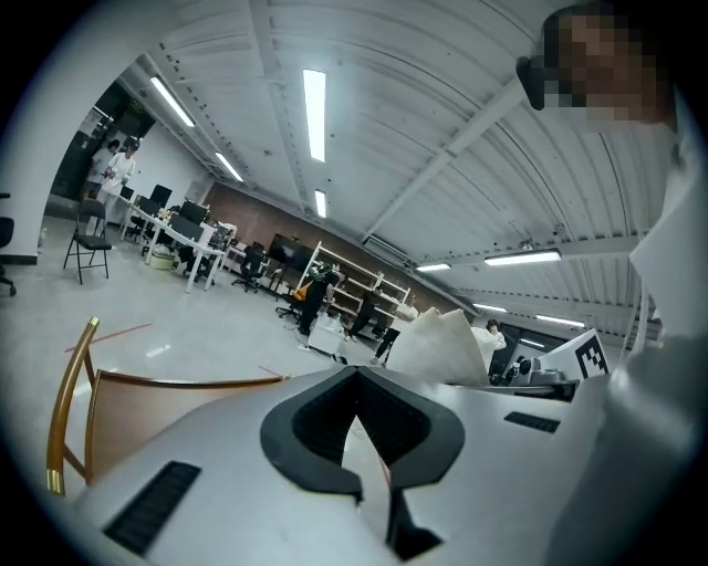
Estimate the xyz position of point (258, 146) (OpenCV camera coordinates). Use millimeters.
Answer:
(-1854, -2762, 2472)

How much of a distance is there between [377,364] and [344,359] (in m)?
1.382

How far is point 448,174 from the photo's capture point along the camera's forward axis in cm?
166.3

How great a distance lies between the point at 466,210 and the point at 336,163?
2135 mm

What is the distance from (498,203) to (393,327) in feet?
8.936

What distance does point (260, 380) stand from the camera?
559 millimetres

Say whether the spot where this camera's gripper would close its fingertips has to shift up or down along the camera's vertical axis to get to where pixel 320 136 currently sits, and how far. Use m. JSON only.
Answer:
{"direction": "up", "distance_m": 1.665}

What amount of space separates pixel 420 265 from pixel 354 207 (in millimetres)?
2376

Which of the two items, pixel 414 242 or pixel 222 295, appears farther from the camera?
pixel 414 242

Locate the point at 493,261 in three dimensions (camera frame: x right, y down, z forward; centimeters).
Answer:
(222.5, -39.9, 218.4)

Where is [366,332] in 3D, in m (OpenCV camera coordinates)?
(0.409, 1.346, 4.838)

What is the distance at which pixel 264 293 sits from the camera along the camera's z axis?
4360 millimetres

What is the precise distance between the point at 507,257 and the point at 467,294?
9.570 ft

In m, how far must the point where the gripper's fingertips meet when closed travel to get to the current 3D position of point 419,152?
2.300

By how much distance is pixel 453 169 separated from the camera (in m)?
1.565

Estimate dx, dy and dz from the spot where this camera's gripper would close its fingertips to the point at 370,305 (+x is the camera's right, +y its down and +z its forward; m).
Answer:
(0.434, 0.439, 4.169)

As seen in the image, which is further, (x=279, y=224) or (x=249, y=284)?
(x=279, y=224)

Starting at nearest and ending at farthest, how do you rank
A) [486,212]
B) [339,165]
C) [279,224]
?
[486,212]
[339,165]
[279,224]

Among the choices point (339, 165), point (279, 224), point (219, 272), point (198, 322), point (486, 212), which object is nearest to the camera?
point (198, 322)

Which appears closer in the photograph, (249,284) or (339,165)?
(339,165)

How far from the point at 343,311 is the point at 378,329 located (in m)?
1.150

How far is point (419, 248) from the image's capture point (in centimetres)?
400.1

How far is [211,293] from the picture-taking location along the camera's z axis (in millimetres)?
2489

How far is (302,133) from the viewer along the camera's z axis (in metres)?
1.902

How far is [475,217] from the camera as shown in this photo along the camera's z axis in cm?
208.0

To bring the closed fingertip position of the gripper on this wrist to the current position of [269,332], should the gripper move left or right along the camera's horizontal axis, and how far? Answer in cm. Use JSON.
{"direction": "left", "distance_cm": 130.8}

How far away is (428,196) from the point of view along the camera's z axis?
222.1 cm
